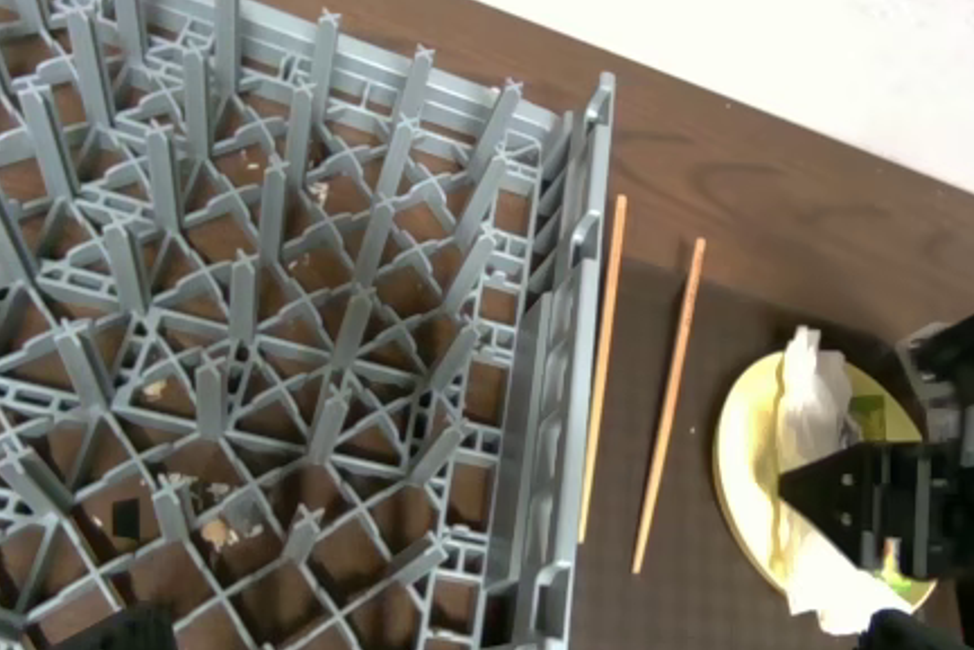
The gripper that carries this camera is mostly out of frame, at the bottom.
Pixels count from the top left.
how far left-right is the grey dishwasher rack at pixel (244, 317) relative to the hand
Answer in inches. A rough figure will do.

5 to the left

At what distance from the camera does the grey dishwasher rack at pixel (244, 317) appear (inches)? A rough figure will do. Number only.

14

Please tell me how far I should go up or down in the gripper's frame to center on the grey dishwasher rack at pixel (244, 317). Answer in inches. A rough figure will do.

2 down

